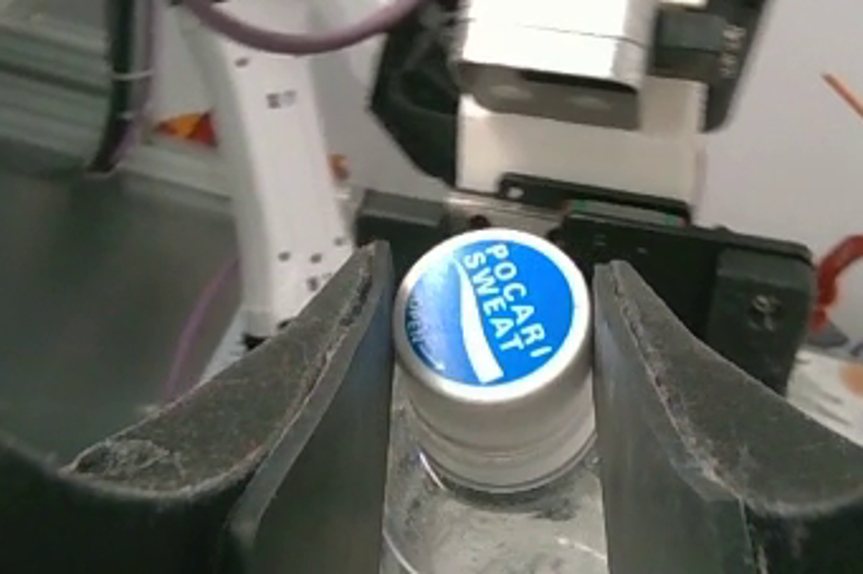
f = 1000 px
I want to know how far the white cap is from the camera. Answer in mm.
Along the camera's viewing axis, the white cap is 131 millimetres out.
